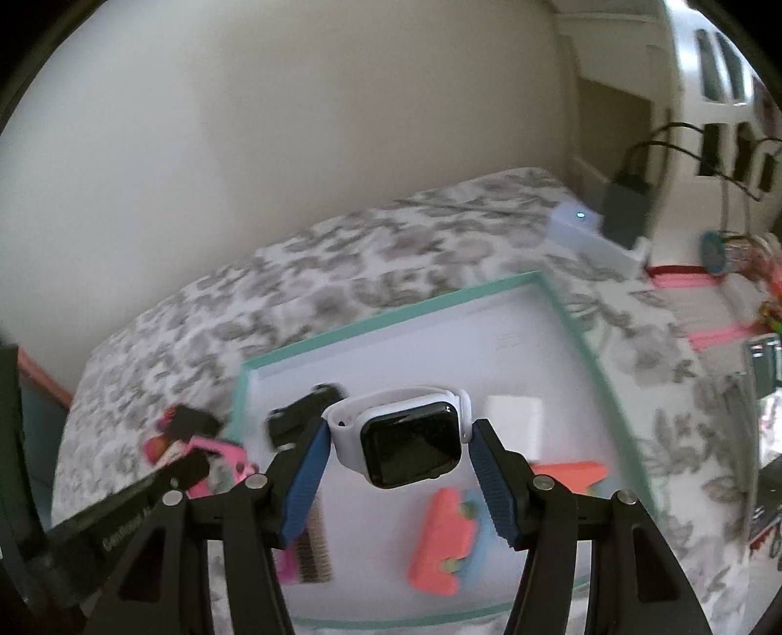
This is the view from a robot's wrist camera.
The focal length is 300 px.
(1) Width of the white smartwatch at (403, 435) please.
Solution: roughly 5.1 centimeters
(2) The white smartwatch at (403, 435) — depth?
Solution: roughly 9.8 centimeters
